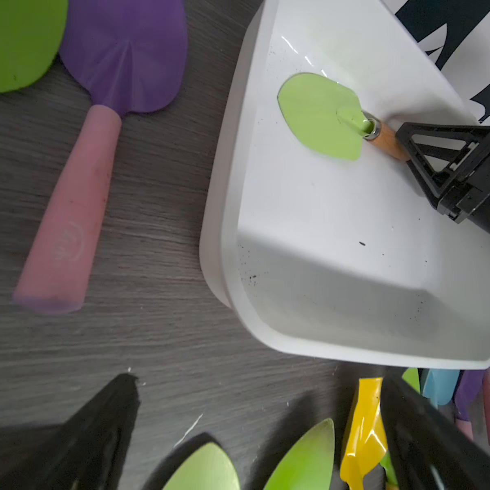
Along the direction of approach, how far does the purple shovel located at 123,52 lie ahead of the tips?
About 0.134 metres along the axis.

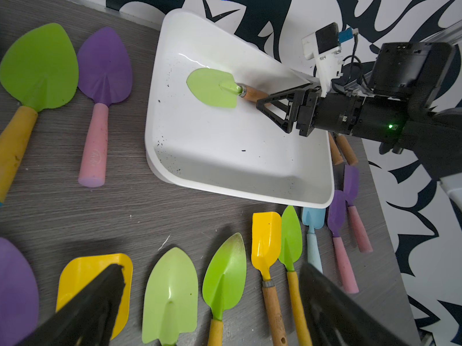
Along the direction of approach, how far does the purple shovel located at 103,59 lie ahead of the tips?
About 0.244 metres along the axis.

